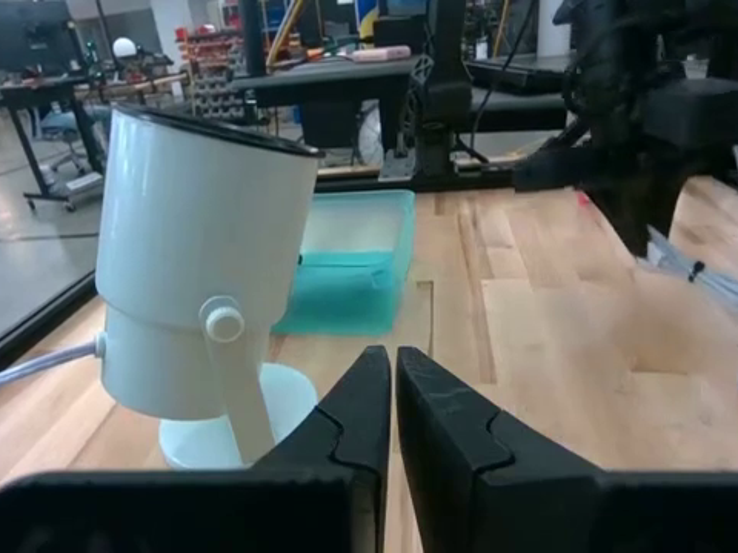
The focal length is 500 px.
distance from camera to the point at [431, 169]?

About 73.8 centimetres from the camera.

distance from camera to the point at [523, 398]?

That's 35.4 centimetres.

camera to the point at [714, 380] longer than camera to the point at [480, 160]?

nope

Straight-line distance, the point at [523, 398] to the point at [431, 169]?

Just about 45.5 centimetres.

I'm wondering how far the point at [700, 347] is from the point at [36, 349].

About 56.0 centimetres.

